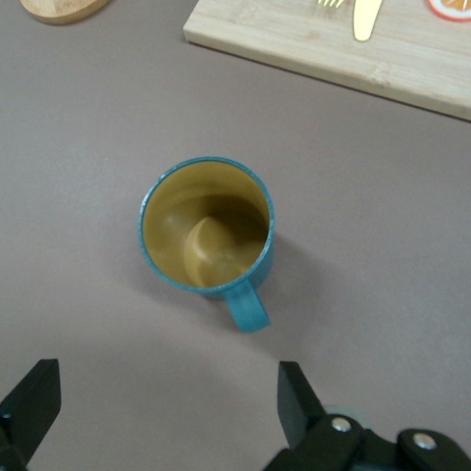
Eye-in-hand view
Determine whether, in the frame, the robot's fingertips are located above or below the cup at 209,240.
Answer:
Below.
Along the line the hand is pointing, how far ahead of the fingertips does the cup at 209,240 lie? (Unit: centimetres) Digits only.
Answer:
16.0
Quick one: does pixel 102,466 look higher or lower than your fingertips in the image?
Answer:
Lower.
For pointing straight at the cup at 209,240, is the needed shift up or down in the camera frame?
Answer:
up
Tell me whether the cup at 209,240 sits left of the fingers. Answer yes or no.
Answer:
No.
